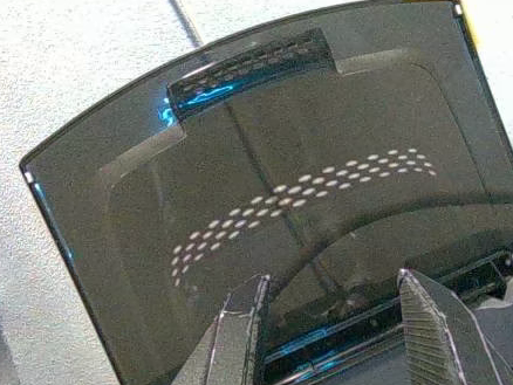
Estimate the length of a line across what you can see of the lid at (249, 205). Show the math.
Real size: about 42.9 cm
Edge pixels: (77, 285), (490, 96)
Size in the image = sqrt((490 - 77)^2 + (285 - 96)^2) = 454 px
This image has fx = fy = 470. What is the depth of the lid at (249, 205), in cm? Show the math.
Distance = focal length * real size / size in the image = 470 * 42.9 / 454 = 44.4 cm
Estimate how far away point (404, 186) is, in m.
0.44
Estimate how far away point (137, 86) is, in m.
0.41
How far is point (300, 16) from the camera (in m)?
0.43
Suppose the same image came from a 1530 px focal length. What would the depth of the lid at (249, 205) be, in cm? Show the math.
Distance = focal length * real size / size in the image = 1530 * 42.9 / 454 = 144.6 cm
